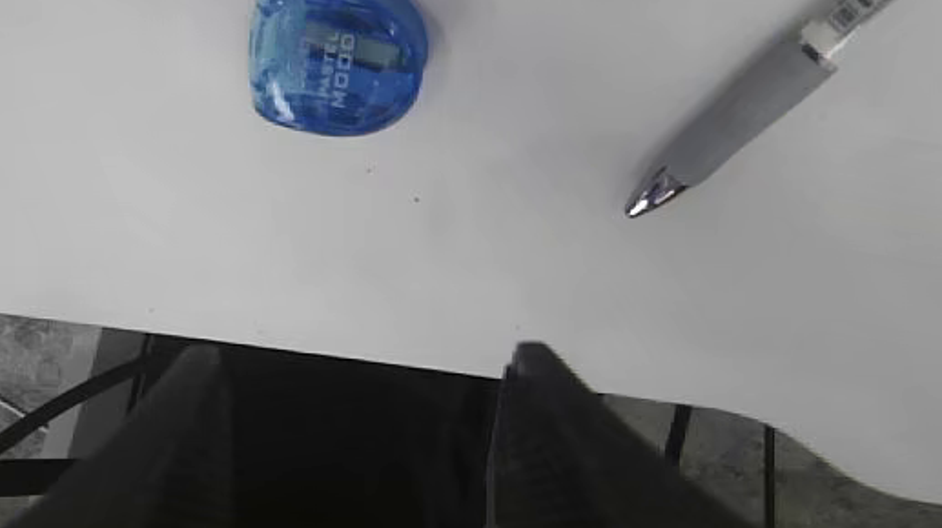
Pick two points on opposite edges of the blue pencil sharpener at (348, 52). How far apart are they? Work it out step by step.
True span ≈ 4.0 cm
Opposite edges: (251, 37), (424, 65)
Span in the image = √((424 - 251)² + (65 - 37)²) = 175 px
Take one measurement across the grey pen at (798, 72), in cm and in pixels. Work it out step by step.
True span ≈ 1.3 cm
Opposite edges: (775, 44), (812, 89)
Span in the image = √((812 - 775)² + (89 - 44)²) = 58 px
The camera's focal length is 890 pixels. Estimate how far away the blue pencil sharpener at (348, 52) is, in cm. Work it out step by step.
Depth = focal length · true span / span in the image = 890 · 4.0 / 175 = 20.3 cm
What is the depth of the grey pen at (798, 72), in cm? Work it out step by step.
Depth = focal length · true span / span in the image = 890 · 1.3 / 58 = 19.9 cm
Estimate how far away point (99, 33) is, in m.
0.226
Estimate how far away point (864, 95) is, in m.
0.203
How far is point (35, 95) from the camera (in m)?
0.238
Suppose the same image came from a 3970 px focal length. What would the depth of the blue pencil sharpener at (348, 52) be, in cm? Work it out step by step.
Depth = focal length · true span / span in the image = 3970 · 4.0 / 175 = 90.7 cm
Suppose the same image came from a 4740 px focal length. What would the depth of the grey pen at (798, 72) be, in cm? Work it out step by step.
Depth = focal length · true span / span in the image = 4740 · 1.3 / 58 = 106.2 cm
